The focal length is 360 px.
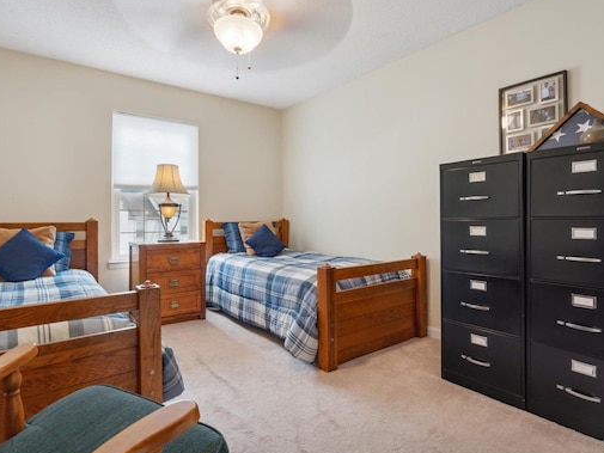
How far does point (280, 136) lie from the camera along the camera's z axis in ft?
15.5

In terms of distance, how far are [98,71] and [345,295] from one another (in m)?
3.15

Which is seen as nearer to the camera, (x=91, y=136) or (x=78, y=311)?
(x=78, y=311)

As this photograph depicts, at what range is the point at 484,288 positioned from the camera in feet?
6.67

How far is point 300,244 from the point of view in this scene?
14.7ft

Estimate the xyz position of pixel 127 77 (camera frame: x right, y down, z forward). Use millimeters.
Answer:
(-1772, -1517, 3538)

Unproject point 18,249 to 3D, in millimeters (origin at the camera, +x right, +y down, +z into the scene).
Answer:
(-1997, 159, 2468)

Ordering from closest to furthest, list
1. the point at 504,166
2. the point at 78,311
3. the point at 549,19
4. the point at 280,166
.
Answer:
the point at 78,311 → the point at 504,166 → the point at 549,19 → the point at 280,166

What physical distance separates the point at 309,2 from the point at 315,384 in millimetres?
2409

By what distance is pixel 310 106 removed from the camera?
427 centimetres

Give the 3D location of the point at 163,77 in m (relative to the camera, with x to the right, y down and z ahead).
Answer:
(-1.41, -1.52, 3.56)

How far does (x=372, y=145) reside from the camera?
3.48 meters

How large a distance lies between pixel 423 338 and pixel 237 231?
227cm

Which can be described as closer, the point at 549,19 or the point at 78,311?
the point at 78,311

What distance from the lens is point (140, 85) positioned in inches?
143

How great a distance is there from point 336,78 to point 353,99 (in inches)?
10.9

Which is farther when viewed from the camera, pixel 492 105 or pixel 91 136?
pixel 91 136

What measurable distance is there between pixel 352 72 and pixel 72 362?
3.23m

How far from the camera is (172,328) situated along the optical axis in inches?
126

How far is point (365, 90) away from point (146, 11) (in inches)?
81.3

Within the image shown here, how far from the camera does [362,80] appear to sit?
3567 mm

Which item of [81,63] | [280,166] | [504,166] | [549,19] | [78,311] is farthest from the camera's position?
[280,166]

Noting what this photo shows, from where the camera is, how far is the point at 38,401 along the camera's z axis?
54.4 inches
